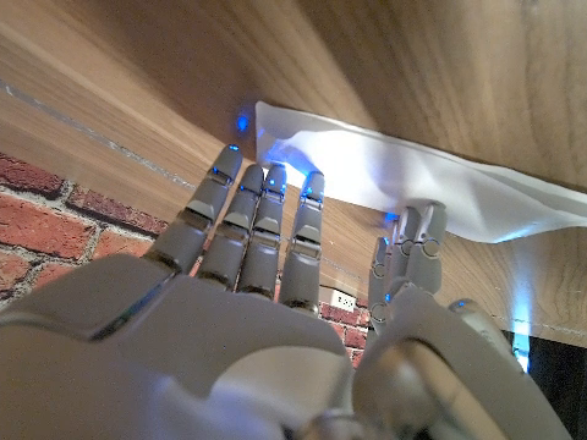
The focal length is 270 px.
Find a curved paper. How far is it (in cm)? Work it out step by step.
Location: (445, 183)
Endpoints: (256, 139), (570, 227)
Apparent size = sqrt((570 - 256)^2 + (227 - 139)^2) = 326 px
Actual size ≈ 17.7 cm
Distance from the camera = focal length * actual size / apparent size = 270 * 17.7 / 326 = 14.7 cm
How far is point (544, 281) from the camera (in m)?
0.25
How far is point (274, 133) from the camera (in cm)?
13.7
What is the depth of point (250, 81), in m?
0.12
